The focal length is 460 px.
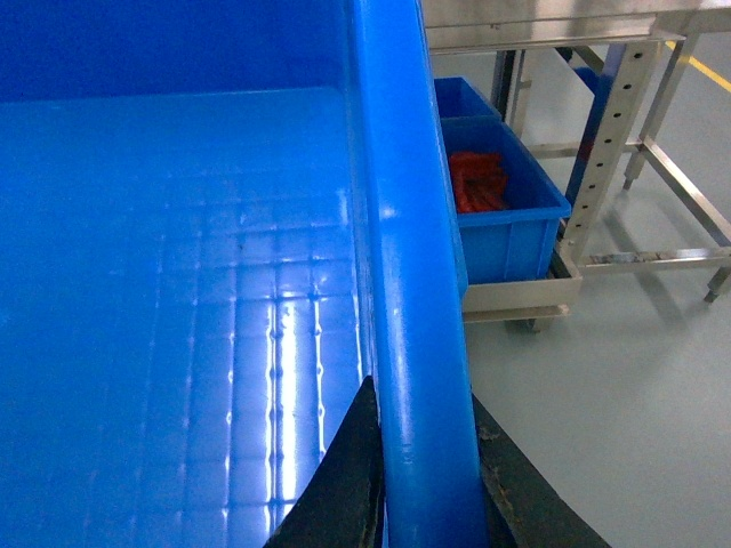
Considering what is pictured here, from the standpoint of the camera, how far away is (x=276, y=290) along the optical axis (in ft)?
0.820

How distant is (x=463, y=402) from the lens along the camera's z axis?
75 mm

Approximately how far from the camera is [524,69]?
1349 millimetres

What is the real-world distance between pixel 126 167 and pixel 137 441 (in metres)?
0.161

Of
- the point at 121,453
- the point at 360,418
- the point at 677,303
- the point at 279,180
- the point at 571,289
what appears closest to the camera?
the point at 360,418

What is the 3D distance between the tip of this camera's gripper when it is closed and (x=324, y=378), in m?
0.137

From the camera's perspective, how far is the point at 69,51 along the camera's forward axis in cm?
26.3

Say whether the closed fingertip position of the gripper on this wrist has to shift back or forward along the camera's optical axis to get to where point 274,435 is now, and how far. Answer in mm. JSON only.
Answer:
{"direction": "forward", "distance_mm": 120}

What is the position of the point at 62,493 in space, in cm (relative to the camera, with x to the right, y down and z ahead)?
(-14.2, 9.7, 21.0)

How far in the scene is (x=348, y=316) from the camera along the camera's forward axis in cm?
24.5

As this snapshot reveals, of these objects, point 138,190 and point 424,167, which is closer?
point 424,167

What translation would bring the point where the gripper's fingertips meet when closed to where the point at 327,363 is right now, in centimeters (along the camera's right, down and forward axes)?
(-3.2, 1.8, 13.3)

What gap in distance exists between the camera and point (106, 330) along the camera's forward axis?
9.43 inches

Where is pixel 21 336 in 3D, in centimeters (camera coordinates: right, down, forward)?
(-18.4, 2.8, 23.8)

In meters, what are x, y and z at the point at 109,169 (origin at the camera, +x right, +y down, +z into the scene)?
(-0.159, -0.069, 0.276)

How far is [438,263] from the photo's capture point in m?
0.086

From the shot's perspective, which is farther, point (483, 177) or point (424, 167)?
point (483, 177)

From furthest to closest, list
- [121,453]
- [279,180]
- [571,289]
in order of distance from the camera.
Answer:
[571,289], [279,180], [121,453]

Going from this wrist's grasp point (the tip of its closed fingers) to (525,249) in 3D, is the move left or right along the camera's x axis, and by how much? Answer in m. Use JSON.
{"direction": "right", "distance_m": 0.296}

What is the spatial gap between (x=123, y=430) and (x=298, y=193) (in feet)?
0.508

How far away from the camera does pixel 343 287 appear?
0.251m

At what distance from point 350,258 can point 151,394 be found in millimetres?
123

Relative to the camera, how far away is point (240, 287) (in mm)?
251

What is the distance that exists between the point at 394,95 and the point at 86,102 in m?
0.285

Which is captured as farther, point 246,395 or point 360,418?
point 246,395

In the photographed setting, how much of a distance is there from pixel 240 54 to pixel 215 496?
0.242 m
